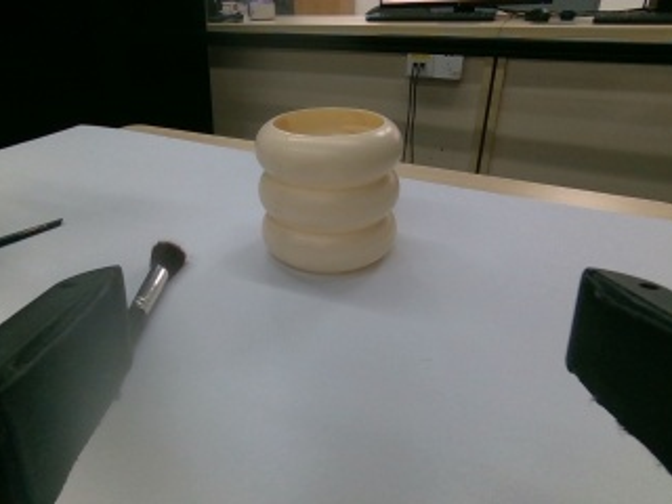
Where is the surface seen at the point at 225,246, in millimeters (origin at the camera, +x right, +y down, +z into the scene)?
(-89, -4, 364)

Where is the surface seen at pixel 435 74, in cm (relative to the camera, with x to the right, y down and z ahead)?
(31.4, -56.4, 146.8)

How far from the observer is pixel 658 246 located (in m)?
0.366

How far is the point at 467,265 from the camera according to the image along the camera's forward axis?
0.341 meters

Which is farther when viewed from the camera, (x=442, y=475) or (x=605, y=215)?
(x=605, y=215)

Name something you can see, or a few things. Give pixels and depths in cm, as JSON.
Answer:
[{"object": "cream ringed pot", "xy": [328, 192], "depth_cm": 29.5}, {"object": "white table", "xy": [450, 379], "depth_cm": 24.3}, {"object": "makeup brush", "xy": [154, 276], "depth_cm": 30.6}]

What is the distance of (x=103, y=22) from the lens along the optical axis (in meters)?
1.063

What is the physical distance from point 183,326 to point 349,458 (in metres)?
0.133

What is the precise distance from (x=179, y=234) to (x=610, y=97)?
1.403 meters

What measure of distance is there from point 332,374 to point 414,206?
0.744ft

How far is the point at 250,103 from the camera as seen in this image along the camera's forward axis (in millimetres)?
1772

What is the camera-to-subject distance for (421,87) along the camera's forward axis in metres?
1.512

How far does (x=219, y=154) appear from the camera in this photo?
564 millimetres

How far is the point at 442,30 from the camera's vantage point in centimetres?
113.4

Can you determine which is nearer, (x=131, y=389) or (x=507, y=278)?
(x=131, y=389)

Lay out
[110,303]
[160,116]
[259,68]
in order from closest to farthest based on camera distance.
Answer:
[110,303] < [160,116] < [259,68]

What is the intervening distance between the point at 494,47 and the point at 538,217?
0.793 meters

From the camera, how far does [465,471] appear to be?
19.6 centimetres
